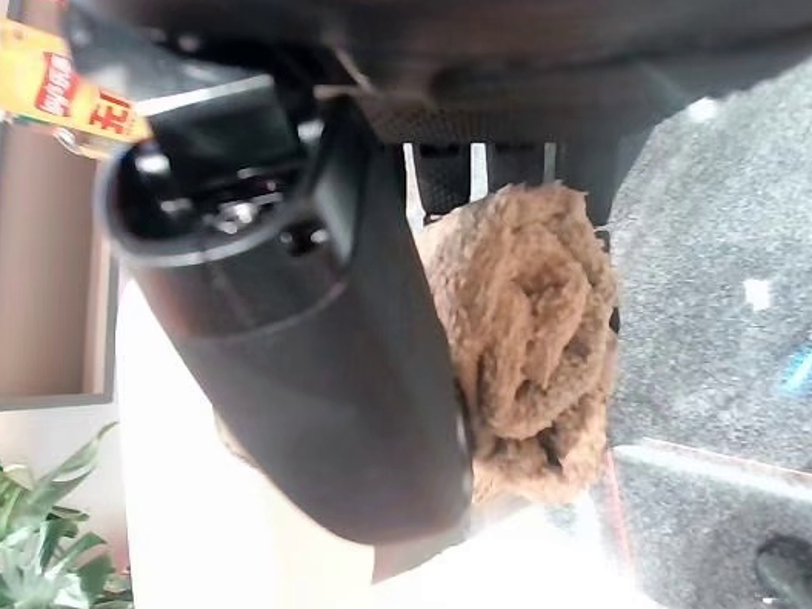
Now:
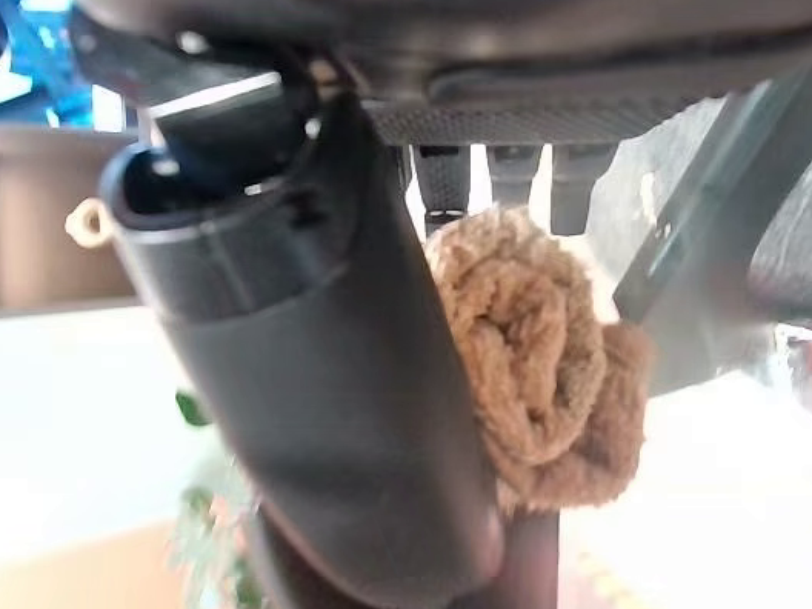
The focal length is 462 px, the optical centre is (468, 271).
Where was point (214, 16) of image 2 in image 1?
on the gripper
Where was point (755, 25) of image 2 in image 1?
on the gripper
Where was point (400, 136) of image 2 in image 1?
on the gripper
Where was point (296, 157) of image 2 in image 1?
on the gripper
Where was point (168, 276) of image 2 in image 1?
on the gripper
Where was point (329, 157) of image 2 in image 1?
on the gripper
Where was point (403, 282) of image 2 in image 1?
on the gripper
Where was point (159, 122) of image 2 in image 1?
on the gripper
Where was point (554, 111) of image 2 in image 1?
on the gripper
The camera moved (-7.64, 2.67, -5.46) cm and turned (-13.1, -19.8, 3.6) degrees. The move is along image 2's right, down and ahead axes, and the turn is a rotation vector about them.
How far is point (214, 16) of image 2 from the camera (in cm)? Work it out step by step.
In image 1: it moves with the camera, so can't triangulate
Depth by eye ≈ 5.2 cm
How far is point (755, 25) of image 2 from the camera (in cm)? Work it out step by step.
In image 1: it moves with the camera, so can't triangulate
Depth by eye ≈ 4.8 cm
